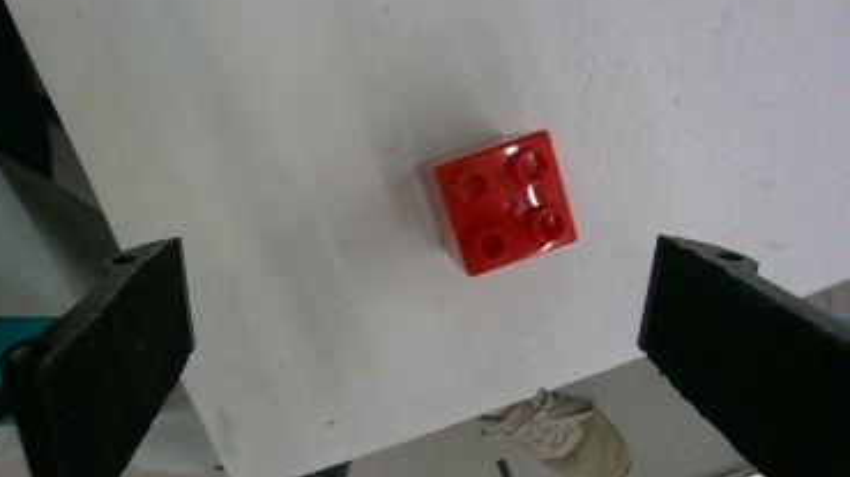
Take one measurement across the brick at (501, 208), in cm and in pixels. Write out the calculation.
Actual size ≈ 3.1 cm
Opposite edges: (482, 149), (519, 261)
Size in the image = √((519 − 482)² + (261 − 149)²) = 118 px
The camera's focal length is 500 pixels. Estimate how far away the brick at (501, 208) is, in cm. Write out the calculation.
Depth = focal length × actual size / size in the image = 500 × 3.1 / 118 = 13.1 cm
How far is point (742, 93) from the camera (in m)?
0.174
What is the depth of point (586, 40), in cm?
16.7
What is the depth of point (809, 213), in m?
0.182
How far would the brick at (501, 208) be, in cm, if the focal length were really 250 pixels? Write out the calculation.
Depth = focal length × actual size / size in the image = 250 × 3.1 / 118 = 6.6 cm
